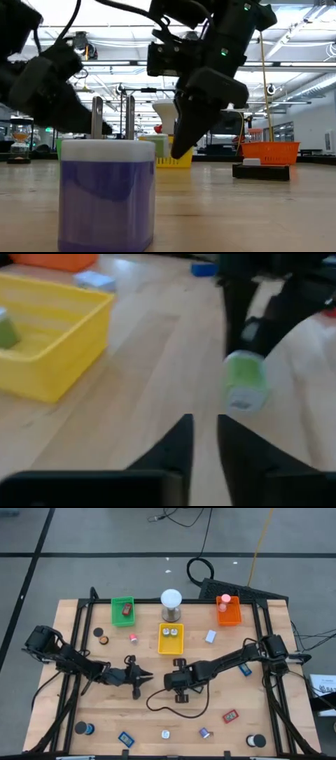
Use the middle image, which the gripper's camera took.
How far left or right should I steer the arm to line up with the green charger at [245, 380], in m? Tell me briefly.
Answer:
Estimate: 0.031 m right.
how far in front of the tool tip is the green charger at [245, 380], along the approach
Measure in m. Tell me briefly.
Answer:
0.046 m or so.
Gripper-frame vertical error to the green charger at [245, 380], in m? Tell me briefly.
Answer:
Just 0.006 m up.
